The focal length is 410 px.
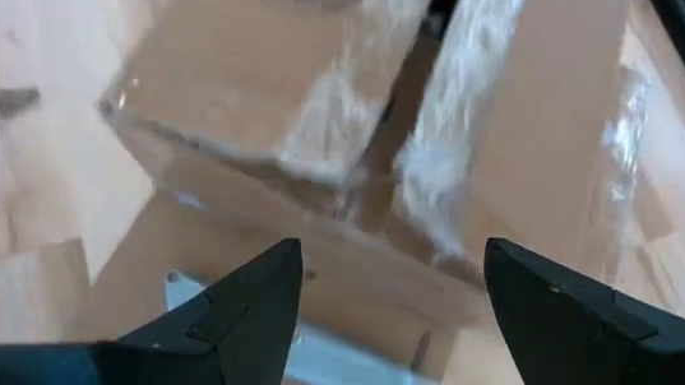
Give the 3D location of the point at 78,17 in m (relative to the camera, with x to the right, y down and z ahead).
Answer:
(-0.167, -0.111, 0.267)

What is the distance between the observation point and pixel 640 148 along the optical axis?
0.329 m

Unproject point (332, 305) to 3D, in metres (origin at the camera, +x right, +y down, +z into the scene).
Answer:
(-0.006, 0.067, 0.250)

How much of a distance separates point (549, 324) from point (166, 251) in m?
0.215

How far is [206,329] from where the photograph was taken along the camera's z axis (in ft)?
0.206

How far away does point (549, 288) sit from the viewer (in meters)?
0.077

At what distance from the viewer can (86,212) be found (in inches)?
9.37

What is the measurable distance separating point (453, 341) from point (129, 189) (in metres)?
0.216

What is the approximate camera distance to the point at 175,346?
58mm

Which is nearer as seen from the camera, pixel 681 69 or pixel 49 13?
pixel 49 13

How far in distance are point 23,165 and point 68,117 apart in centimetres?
3.5

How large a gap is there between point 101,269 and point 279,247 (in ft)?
0.586

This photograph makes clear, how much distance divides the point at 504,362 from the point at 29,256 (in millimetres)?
283

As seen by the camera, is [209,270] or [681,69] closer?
[209,270]

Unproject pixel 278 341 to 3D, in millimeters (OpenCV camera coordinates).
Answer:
(-13, 30, 86)

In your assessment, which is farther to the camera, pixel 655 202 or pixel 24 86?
pixel 655 202

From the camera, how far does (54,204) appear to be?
0.236 meters

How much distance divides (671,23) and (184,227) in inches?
17.83

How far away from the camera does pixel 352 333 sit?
24.9cm

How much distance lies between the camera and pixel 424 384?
0.248 m

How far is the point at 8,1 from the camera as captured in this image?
0.261m
